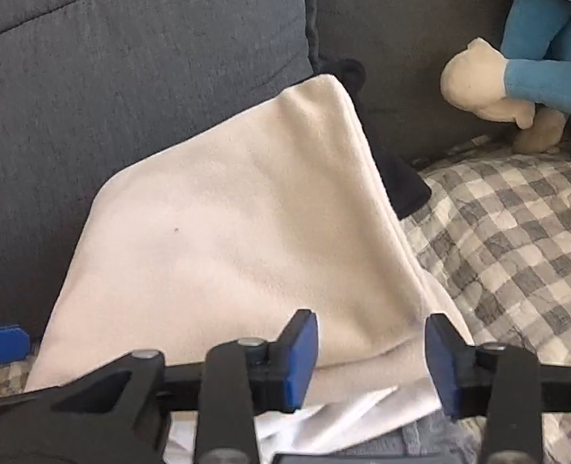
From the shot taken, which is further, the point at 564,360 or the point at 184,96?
the point at 184,96

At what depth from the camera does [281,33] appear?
1.309 ft

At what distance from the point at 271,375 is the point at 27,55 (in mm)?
389

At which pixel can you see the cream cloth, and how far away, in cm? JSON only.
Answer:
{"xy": [233, 242], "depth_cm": 23.6}

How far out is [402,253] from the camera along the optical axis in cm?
20.0

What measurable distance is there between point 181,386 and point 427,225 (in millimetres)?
296

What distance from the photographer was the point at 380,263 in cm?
20.6

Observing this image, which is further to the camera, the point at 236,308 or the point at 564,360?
the point at 564,360

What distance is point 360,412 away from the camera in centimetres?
20.8

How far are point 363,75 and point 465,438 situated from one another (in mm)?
320

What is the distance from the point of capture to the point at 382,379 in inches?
7.71

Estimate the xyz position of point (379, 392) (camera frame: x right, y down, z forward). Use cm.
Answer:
(4.1, 7.3, 21.0)

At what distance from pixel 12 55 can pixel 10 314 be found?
0.885 feet

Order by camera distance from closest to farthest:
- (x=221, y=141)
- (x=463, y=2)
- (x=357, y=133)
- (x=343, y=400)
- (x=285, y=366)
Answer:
(x=285, y=366), (x=343, y=400), (x=357, y=133), (x=221, y=141), (x=463, y=2)

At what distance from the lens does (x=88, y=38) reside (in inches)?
14.28

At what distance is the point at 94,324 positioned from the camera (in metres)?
0.214

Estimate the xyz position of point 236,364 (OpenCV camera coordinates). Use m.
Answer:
(-0.010, 0.025, 0.088)

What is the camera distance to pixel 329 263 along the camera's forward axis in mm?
219
